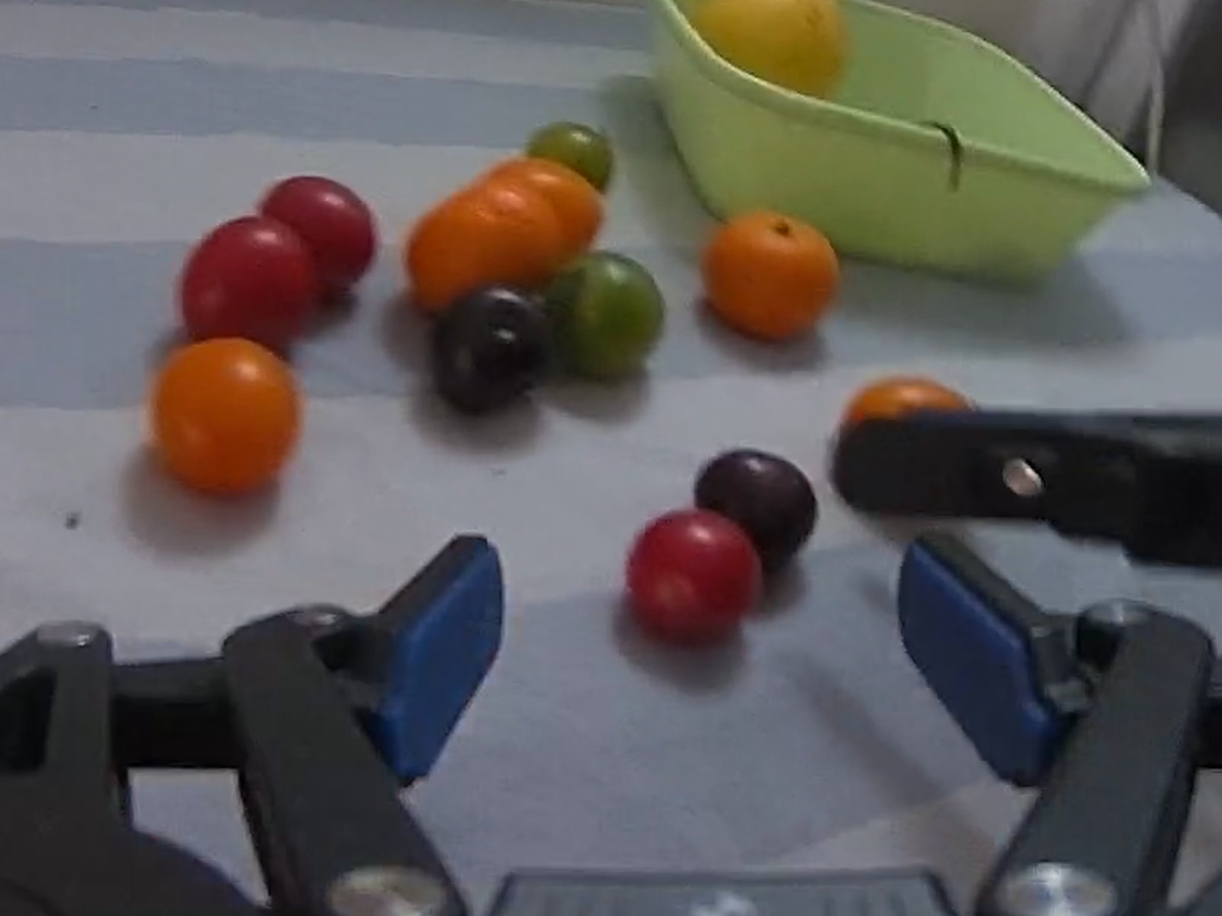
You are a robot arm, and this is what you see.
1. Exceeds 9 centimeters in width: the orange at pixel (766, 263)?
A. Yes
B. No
B
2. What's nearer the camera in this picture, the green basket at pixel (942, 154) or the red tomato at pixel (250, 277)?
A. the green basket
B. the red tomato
B
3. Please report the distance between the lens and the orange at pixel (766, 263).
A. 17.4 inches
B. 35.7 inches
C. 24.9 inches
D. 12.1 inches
D
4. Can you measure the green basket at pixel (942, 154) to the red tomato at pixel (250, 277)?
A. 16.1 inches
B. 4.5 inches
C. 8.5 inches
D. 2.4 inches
C
